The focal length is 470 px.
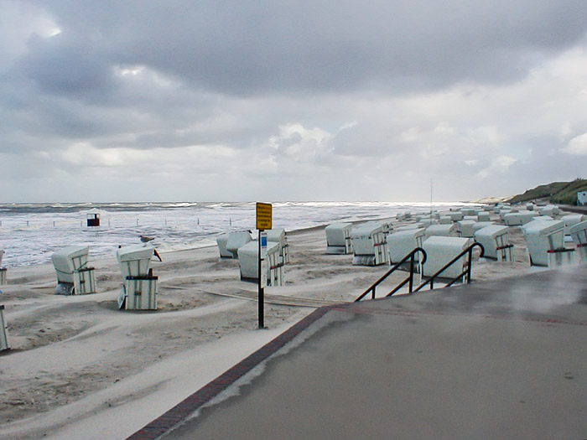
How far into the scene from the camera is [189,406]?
12.2 ft

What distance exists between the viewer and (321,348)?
16.5 feet

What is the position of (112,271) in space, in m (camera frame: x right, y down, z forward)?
(-7.86, 2.22, 20.36)

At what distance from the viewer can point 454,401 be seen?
368 cm

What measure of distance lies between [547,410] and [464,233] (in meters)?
23.8

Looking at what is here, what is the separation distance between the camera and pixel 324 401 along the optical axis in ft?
12.3

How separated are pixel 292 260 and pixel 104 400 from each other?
1655cm

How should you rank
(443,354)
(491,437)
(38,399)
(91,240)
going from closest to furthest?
(491,437) < (443,354) < (38,399) < (91,240)

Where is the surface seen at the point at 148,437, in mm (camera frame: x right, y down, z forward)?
(-993, 1491, 3215)

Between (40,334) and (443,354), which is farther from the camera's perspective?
(40,334)

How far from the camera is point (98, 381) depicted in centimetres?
678

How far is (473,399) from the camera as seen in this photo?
372 centimetres

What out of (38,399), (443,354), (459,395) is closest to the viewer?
(459,395)

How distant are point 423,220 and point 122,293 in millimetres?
39687

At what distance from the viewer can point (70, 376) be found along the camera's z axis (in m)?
7.03

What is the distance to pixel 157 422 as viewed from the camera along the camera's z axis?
11.3ft

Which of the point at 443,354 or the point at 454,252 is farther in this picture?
the point at 454,252

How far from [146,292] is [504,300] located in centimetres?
837

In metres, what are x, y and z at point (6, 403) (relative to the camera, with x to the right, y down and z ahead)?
(-3.72, 2.38, 6.06)

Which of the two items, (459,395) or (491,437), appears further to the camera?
(459,395)

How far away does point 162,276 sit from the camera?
18.4 metres

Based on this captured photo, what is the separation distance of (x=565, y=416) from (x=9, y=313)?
11855 mm

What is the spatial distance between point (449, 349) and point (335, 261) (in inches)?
630
